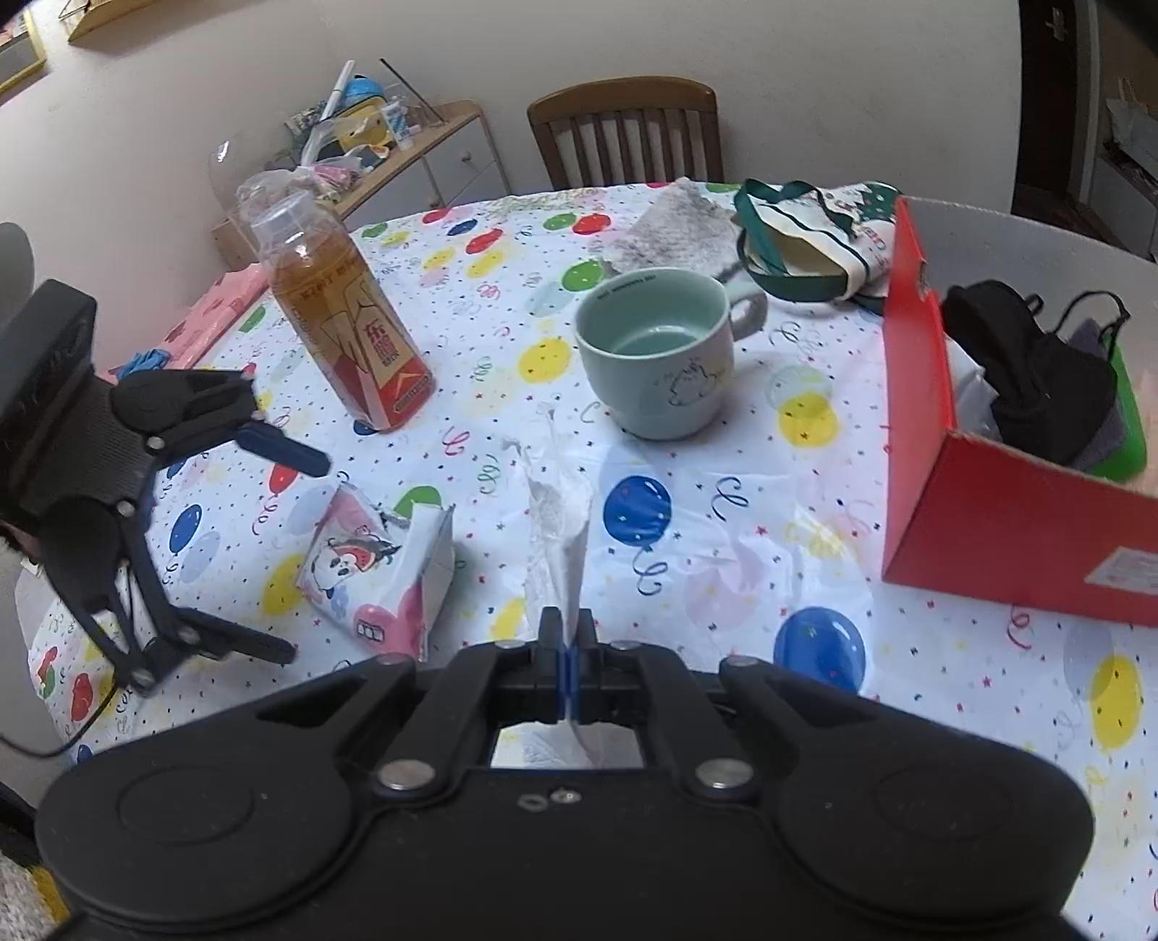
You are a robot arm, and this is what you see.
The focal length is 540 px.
If the green-strapped bag at pixel column 811, row 232 were knocked straight sideways toward the farther of the photo's left and right edges, which edge would it head for, left or right? -> left
Were the pale green mug swapped with the tea bottle at pixel column 348, row 319, would the pale green mug move toward the right side of the frame? -> no
Does dragging the red box at pixel column 1014, row 464 rightward take it away from the middle of the image? -> yes
Dragging the mouse pointer from the tea bottle at pixel column 348, row 319 to the pale green mug in this image, which way would it move, right or left? -> right
